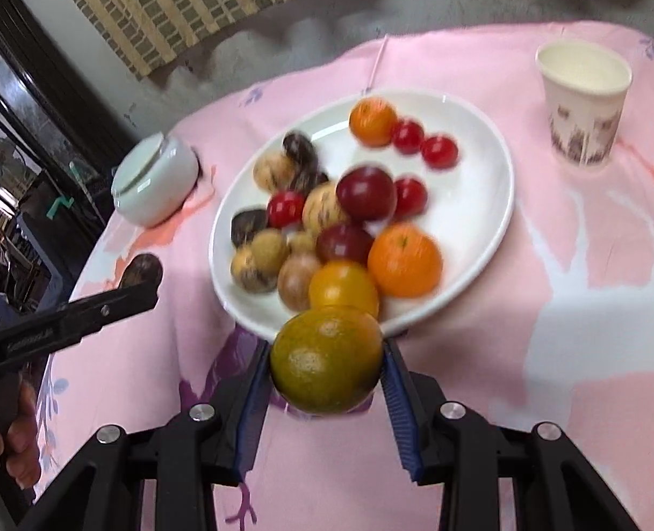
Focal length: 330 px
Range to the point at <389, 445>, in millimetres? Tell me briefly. The distance between the lens and the point at <389, 445> is 170 millimetres.
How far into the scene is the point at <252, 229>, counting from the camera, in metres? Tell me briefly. Relative to the camera, the point at <252, 229> sits at a depth of 0.275 metres.
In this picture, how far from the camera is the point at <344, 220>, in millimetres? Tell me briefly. Measured from the camera, the point at <344, 220> is 223 millimetres away.
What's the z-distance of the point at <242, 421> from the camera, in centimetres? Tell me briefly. The estimated depth of the point at <242, 421> from the camera is 7.5 centimetres.
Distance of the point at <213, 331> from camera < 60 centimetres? yep
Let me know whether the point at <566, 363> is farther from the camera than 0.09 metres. yep
